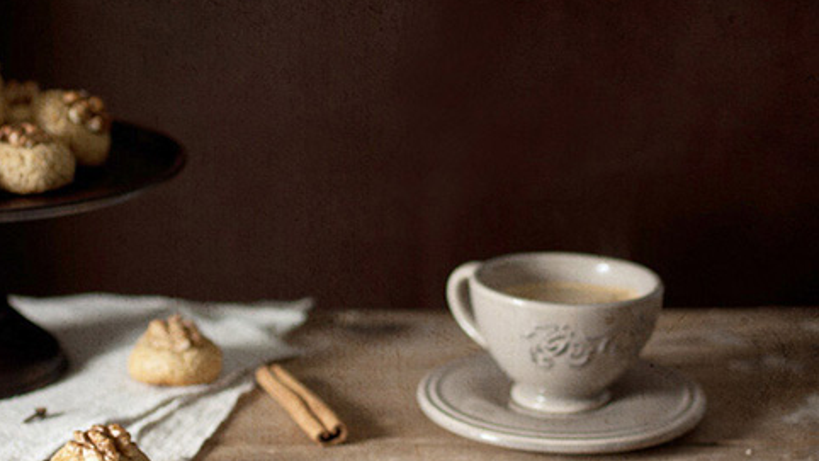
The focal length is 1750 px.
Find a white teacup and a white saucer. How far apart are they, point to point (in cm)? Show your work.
White teacup: pixel (558, 322), depth ≈ 90.1 cm
White saucer: pixel (580, 432), depth ≈ 90.5 cm
Difference across the image ≈ 5.8 cm
Depth difference = 90.5 - 90.1 = 0.4 cm
Total distance = sqrt(difference across the image^2 + depth difference^2) = sqrt(5.8^2 + 0.4^2) = 5.8 cm
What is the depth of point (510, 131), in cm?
120.1
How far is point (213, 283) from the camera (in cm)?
126.5
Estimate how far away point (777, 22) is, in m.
1.160
